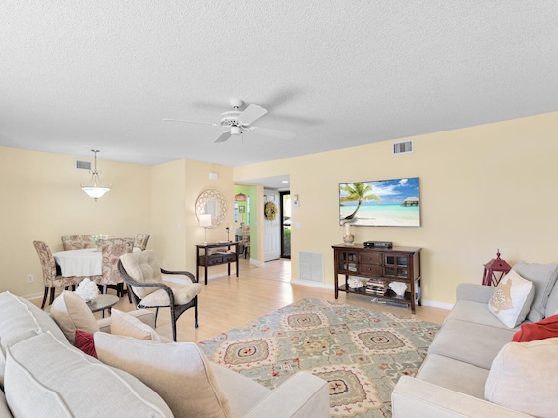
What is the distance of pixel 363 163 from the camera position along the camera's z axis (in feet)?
15.2

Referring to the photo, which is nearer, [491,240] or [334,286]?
[491,240]

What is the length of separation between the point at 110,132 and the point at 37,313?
118 inches

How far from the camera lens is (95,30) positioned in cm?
171

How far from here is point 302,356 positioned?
2.63 m

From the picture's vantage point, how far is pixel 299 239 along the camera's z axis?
539 centimetres

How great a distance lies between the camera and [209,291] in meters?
4.89

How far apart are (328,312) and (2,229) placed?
5.08 m

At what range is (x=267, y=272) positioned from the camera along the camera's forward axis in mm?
6535

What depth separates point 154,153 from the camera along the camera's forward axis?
16.3 ft

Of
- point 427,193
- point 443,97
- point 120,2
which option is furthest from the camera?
point 427,193

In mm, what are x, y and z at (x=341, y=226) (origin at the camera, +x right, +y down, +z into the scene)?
(1052, 291, 4864)

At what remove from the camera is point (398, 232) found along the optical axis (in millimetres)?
4310

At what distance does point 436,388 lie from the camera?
1.23 metres

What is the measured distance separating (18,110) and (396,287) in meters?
4.92

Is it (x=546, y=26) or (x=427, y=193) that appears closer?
(x=546, y=26)

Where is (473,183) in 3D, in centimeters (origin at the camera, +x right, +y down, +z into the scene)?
(250, -32, 374)

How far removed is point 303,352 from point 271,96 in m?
2.43

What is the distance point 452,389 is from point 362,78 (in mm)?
2200

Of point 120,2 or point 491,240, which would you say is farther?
point 491,240

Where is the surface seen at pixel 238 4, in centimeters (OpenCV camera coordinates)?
(-22, -110, 153)

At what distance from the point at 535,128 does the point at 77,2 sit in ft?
14.6

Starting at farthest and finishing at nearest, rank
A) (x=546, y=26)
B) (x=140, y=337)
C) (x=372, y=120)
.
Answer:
(x=372, y=120), (x=546, y=26), (x=140, y=337)
